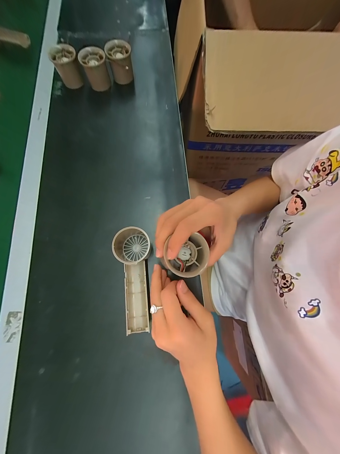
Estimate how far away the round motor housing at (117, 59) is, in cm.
35.7
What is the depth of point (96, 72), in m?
0.327
